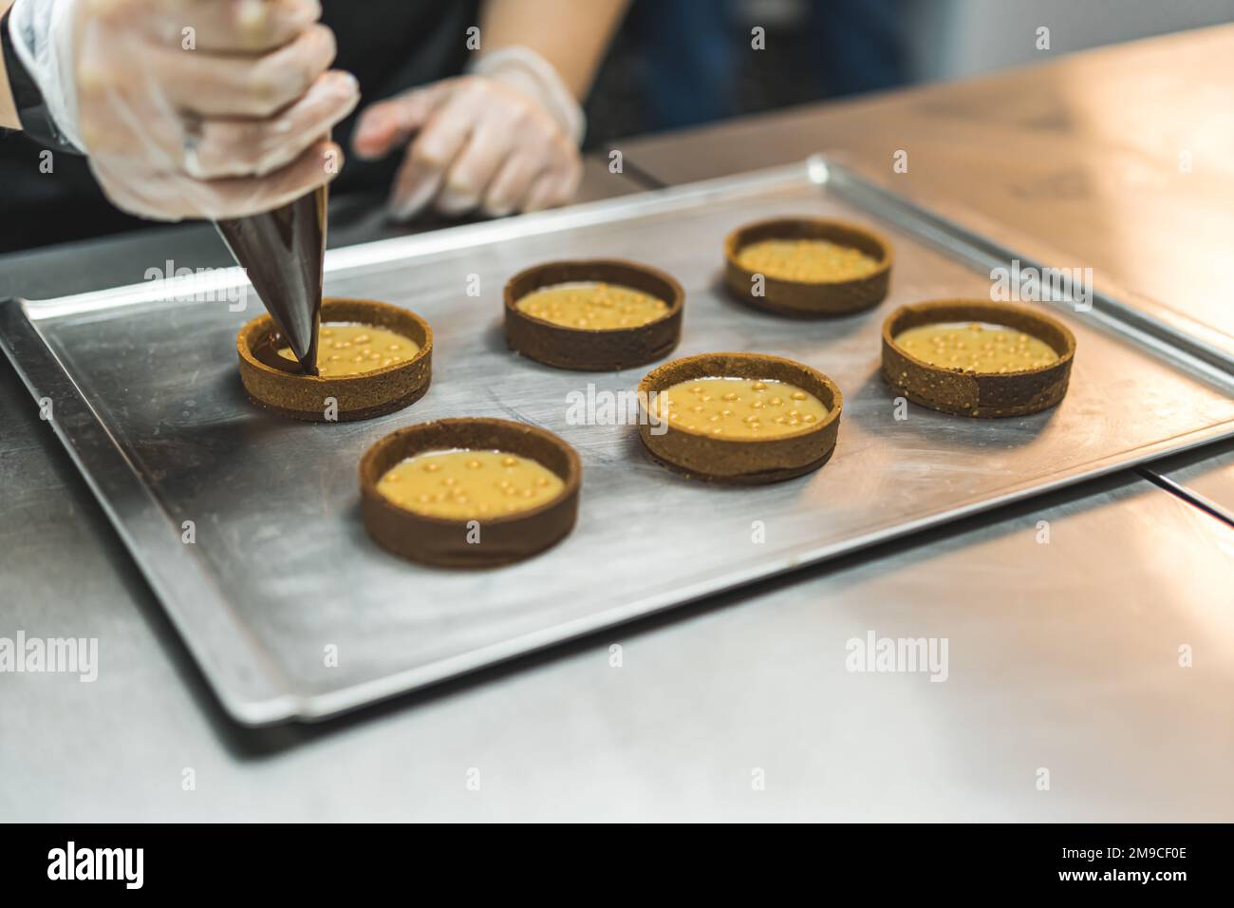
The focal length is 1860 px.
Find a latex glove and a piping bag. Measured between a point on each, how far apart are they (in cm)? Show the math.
Latex glove: at (480, 139), depth ≈ 95.4 cm
Piping bag: at (287, 267), depth ≈ 73.9 cm
Offset across the image ≈ 10.7 cm
Depth offset = 95.4 - 73.9 = 21.5 cm
Total distance = √(offset across the image² + depth offset²) = √(10.7² + 21.5²) = 24.0 cm
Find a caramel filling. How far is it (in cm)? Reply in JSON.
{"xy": [469, 484], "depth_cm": 72.1}
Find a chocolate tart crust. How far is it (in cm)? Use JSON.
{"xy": [457, 534], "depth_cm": 66.8}
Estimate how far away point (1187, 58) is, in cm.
128.5
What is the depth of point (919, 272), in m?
0.922
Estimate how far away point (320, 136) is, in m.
0.714
